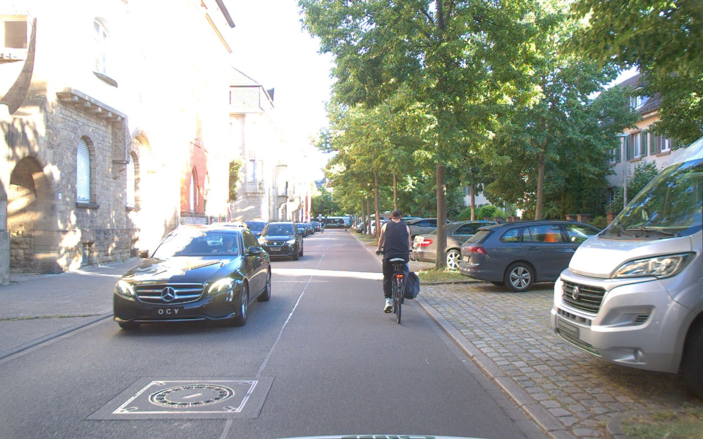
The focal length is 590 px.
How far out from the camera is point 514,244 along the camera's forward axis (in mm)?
12741

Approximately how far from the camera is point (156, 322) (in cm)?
922

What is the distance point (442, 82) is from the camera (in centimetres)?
1544

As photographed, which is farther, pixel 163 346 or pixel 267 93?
pixel 267 93

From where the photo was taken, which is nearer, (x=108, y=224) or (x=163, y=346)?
(x=163, y=346)

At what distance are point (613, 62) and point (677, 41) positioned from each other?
0.54 m

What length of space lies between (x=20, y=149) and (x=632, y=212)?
14.1 m

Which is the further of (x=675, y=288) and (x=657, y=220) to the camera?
(x=657, y=220)

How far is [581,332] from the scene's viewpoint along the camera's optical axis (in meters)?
5.52

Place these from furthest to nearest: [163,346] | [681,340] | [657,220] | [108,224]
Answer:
[108,224], [163,346], [657,220], [681,340]

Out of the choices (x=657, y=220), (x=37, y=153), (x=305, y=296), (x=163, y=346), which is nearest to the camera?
(x=657, y=220)

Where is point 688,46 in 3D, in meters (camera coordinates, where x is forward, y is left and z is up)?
(4.64, -2.60, 1.27)

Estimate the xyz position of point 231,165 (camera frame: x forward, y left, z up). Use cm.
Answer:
(4834, 1032, 397)

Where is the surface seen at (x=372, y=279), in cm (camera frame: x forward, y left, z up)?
(1666, -44, -172)

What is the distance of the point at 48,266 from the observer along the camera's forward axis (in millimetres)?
16237

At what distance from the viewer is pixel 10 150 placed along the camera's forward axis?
1422 centimetres

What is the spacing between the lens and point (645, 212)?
6.53 meters

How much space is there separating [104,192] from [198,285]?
512 inches

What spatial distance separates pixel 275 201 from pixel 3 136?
54410 mm

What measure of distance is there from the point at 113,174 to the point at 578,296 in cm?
1847

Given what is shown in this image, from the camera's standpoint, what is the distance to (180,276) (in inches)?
332

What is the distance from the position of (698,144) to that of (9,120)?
563 inches

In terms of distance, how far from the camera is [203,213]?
32.9 meters
